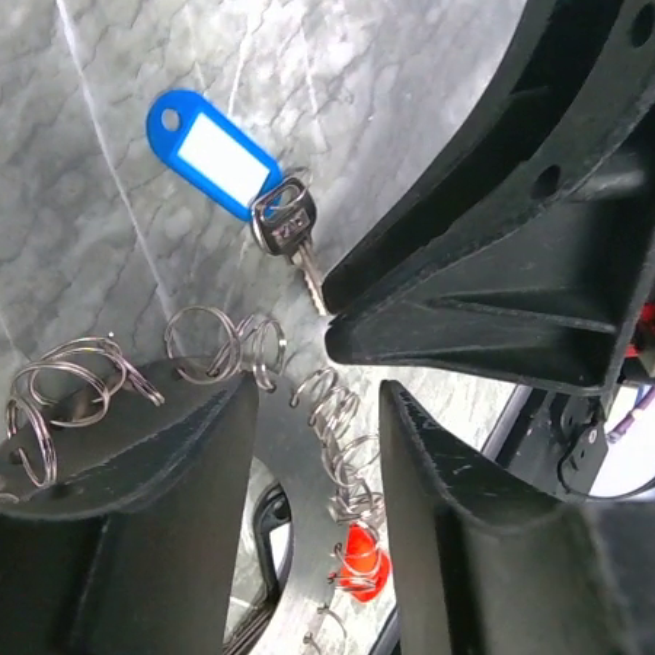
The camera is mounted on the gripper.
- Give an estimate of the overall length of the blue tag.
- 1.6 in
